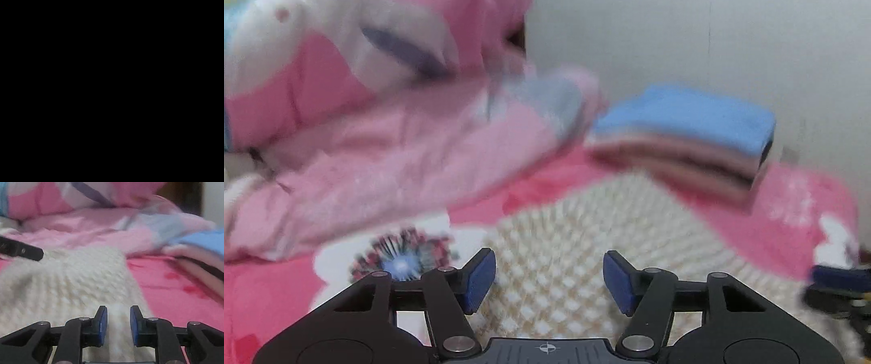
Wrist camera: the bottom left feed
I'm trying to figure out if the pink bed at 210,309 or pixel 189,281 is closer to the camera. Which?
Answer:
That's the pink bed at 210,309.
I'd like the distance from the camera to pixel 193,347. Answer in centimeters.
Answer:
Somewhere near 7 centimeters.
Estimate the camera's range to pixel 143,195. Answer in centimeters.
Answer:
Close to 71 centimeters.
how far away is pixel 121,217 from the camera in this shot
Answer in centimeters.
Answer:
I'd estimate 65 centimeters.
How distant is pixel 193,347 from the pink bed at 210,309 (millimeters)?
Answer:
Roughly 257 millimeters in a straight line.
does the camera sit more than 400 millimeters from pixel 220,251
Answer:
no
